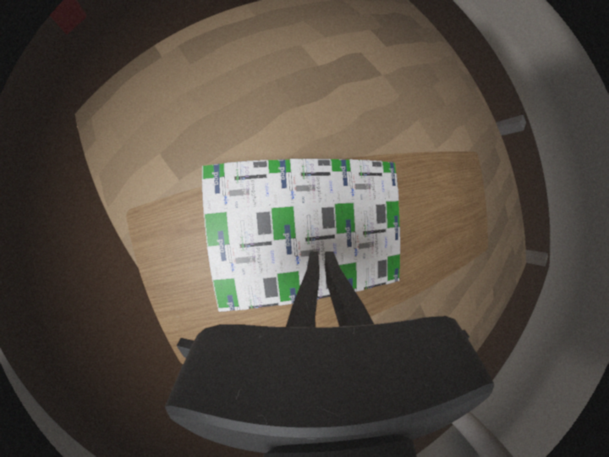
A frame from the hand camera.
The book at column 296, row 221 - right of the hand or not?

no

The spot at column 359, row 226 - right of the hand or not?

yes

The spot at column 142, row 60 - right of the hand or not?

no

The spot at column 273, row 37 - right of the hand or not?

no

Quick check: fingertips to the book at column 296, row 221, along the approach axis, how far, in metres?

About 0.069 metres, forward only.

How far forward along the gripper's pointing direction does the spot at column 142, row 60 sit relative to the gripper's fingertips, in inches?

That'd be 4.3 inches.

